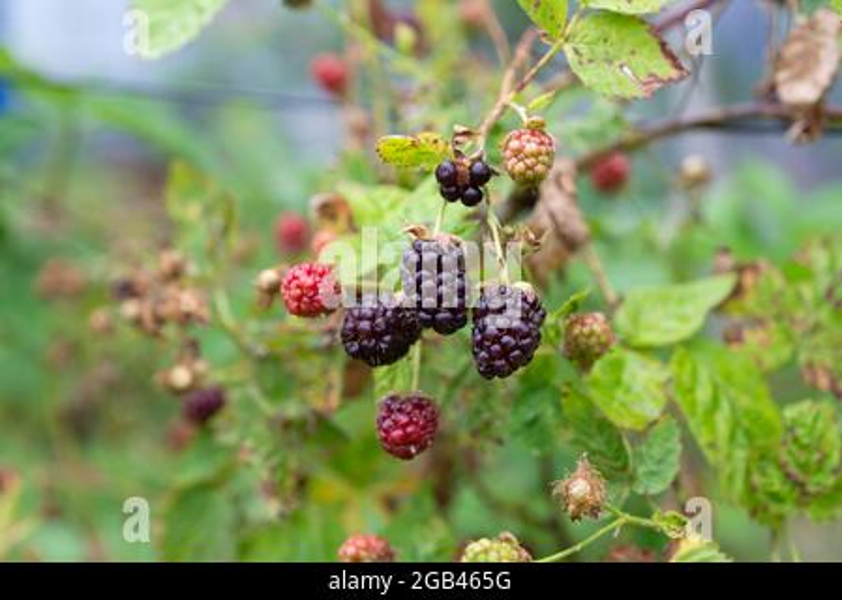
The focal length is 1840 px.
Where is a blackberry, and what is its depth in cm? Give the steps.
Location: (436, 284)
Edge pixels: (428, 240), (447, 334)
Apparent size = √((447 - 428)² + (334 - 240)²) = 96 px
Real size ≈ 2.3 cm
Depth = focal length · real size / apparent size = 1840 · 2.3 / 96 = 44.1 cm
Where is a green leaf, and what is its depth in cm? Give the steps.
Location: (726, 411)
Edge pixels: (702, 351), (743, 492)
Apparent size = √((743 - 702)² + (492 - 351)²) = 147 px
Real size ≈ 4.4 cm
Depth = focal length · real size / apparent size = 1840 · 4.4 / 147 = 55.1 cm
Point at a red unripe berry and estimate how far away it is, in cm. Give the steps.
Location: (407, 424)
Edge pixels: (396, 456), (417, 392)
Apparent size = √((417 - 396)² + (456 - 392)²) = 67 px
Real size ≈ 1.7 cm
Depth = focal length · real size / apparent size = 1840 · 1.7 / 67 = 46.7 cm
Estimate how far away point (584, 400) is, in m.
0.517
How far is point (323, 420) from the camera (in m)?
0.591
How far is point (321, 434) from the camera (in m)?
0.594
